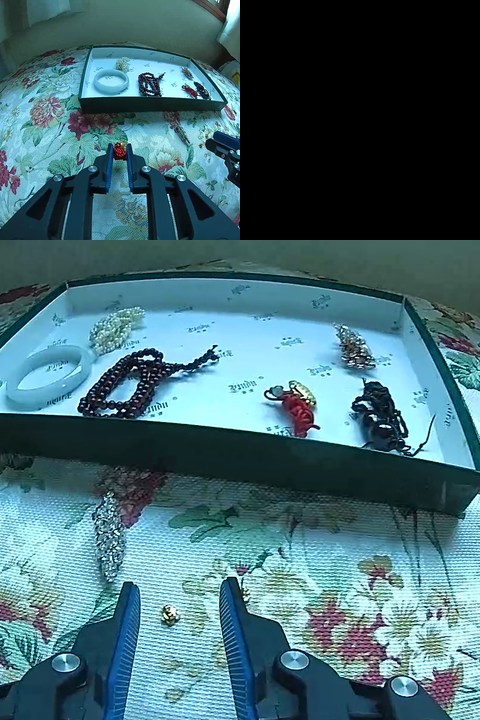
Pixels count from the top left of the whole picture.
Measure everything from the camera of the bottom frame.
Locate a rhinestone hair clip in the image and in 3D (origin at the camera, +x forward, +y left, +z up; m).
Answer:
(110,534), at (0.155, 0.057, -0.024)

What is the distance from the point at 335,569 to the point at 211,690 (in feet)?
0.24

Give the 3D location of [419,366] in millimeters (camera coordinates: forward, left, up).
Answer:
(246, -139, 86)

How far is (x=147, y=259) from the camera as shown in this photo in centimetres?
48.2

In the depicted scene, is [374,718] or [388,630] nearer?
[374,718]

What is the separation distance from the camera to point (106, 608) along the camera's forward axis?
0.14 m

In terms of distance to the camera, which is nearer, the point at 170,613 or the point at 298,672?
the point at 298,672

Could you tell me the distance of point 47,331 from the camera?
0.29 meters

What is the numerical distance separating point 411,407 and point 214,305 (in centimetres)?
19.5

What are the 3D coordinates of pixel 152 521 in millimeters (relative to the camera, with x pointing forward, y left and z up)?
(169, 41, -19)

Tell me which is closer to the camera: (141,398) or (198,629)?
(198,629)

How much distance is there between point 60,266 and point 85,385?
0.42m

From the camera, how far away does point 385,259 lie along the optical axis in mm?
451

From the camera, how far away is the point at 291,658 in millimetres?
74

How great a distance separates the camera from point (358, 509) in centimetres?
17.6

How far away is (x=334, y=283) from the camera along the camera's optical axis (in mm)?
284

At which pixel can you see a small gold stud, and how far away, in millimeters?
(170, 613), 140 millimeters

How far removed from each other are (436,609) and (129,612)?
0.438 ft

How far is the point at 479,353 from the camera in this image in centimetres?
33.7
